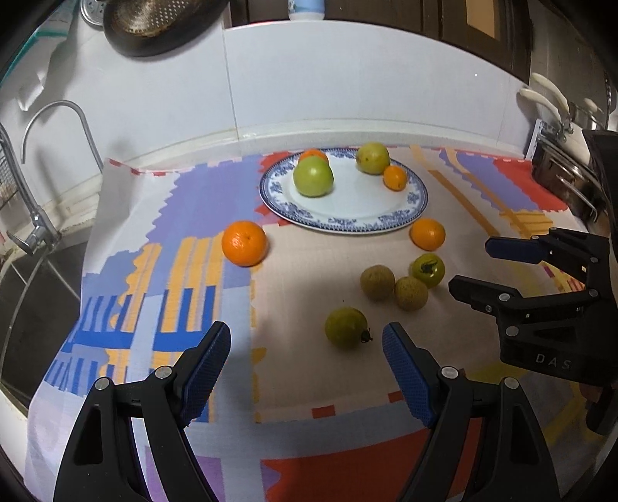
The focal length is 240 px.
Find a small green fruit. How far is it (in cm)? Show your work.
Location: (345, 328)
Edges: (339, 308), (353, 349)
Size in the image = sqrt((353 - 339)^2 + (349 - 308)^2) = 43 px
Physical size ≈ 2.8 cm
Depth = focal length * physical size / size in the image = 240 * 2.8 / 43 = 15.6 cm
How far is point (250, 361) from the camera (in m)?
0.15
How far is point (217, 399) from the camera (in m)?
0.13
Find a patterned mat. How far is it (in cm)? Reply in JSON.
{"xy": [185, 209], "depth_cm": 28.6}
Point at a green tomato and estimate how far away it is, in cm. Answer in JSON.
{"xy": [427, 270], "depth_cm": 16.9}
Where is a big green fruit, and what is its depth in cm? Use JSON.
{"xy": [313, 177], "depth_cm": 25.2}
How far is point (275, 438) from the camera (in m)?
0.11
